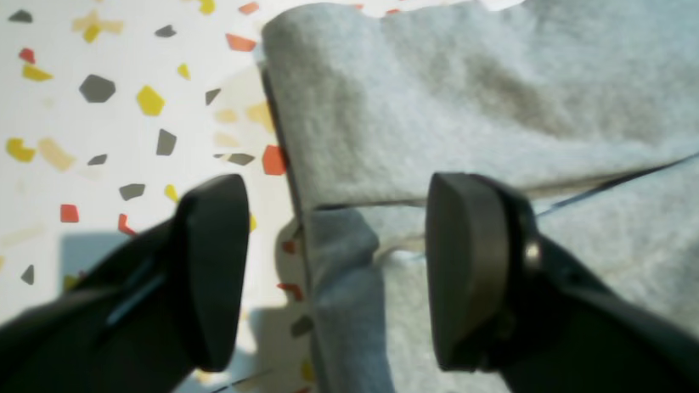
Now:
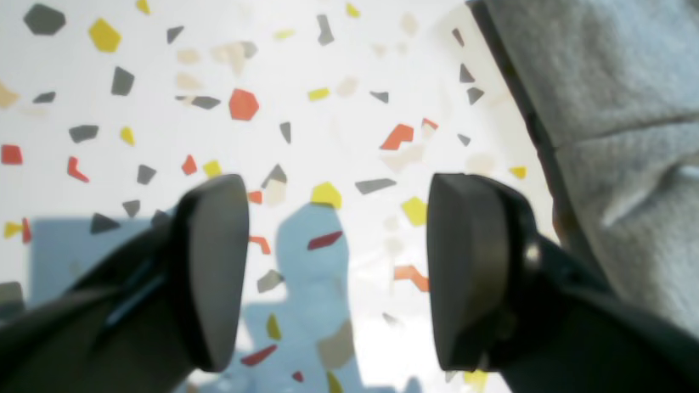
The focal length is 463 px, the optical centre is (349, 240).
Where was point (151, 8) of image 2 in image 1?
[191, 74]
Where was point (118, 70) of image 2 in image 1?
[162, 132]
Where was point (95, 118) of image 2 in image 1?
[142, 177]
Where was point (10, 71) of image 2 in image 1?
[67, 137]
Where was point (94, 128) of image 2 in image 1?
[141, 186]
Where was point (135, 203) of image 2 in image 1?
hidden
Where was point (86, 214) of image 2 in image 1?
hidden
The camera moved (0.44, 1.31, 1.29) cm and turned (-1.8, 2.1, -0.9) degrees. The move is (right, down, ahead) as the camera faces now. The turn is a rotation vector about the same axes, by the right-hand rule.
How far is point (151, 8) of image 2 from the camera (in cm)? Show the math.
Same point in image 1: (191, 74)
Lens distortion: small
Corrected for the turn = (191, 74) rotated by (1.8, -2.1, 0.9) degrees = (173, 52)
Parallax in y = 52 − 8 = 44 px
Pixels from centre = 52 − 240 = -188 px
Depth = (focal length × move down − pixels from centre × move ahead) ÷ parallax = (463 × 1.31 − (-188) × 1.29) ÷ 44 = (606.53 − (-242.52)) ÷ 44 = 849.05 ÷ 44 = 19.3 cm
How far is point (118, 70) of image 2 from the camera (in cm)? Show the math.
Same point in image 1: (162, 132)
Lens distortion: small
Corrected for the turn = (162, 132) rotated by (1.8, -2.1, 0.9) degrees = (142, 112)
Parallax in y = 112 − 70 = 42 px
Pixels from centre = 112 − 240 = -128 px
Depth = (focal length × move down − pixels from centre × move ahead) ÷ parallax = (463 × 1.31 − (-128) × 1.29) ÷ 42 = (606.53 − (-165.12)) ÷ 42 = 771.65 ÷ 42 = 18.4 cm
